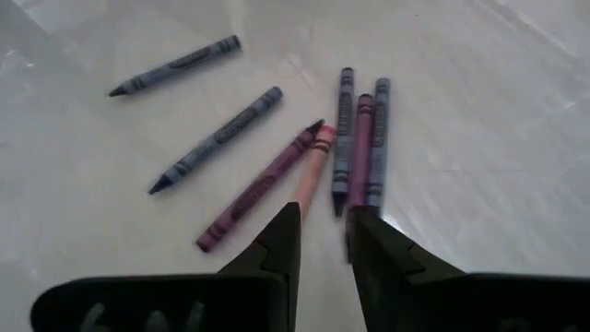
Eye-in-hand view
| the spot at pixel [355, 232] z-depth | 0.092 m |
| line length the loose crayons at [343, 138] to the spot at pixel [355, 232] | 0.077 m |
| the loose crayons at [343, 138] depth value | 0.160 m |
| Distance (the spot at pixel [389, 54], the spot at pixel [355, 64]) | 0.023 m |
